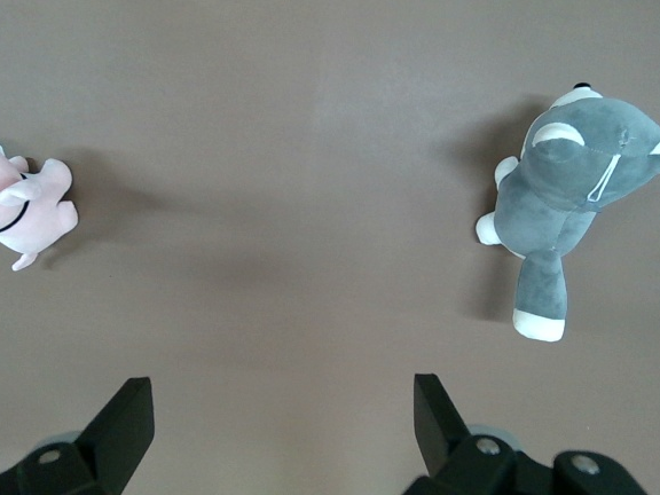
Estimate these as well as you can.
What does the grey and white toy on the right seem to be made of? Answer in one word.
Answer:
Fabric
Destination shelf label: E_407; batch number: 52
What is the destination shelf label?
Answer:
E_407
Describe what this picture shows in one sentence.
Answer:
Two stuffed toys, a grey and white one on the right and a pale pink one at the left edge, lie on a plain beige-grey surface, with two black gripper fingers at the bottom.
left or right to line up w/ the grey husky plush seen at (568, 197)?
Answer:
Right.
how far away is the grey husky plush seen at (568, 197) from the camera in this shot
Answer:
432 millimetres.
